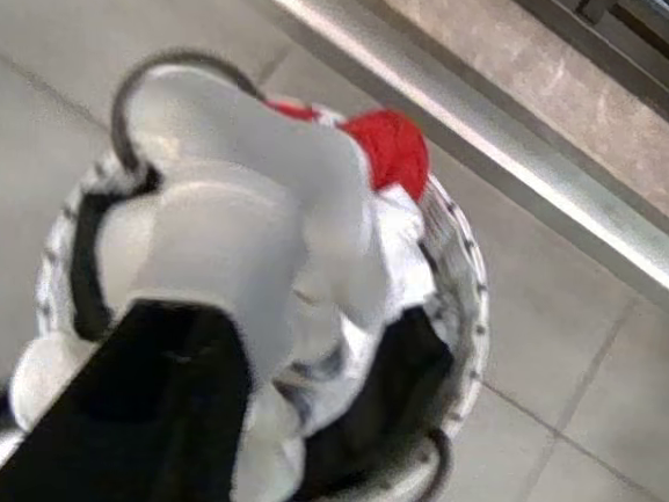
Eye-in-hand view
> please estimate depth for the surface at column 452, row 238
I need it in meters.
0.579
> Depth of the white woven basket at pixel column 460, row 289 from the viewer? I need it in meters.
0.581
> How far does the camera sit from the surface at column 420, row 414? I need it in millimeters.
566
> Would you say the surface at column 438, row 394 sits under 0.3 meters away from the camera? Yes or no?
no
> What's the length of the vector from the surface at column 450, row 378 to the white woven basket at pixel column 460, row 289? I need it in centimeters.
7.0
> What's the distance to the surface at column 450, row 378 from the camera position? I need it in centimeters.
56.6
